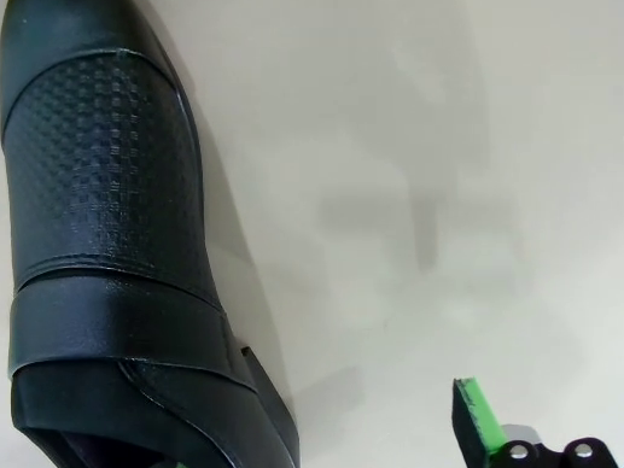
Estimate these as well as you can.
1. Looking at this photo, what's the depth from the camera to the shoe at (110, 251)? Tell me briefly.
Close to 0.110 m.
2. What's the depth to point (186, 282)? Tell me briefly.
That's 0.125 m.
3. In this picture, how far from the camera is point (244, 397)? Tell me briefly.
0.134 m, roughly.
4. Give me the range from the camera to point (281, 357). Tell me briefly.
Approximately 0.197 m.
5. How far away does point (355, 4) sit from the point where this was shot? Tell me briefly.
The depth is 0.158 m.
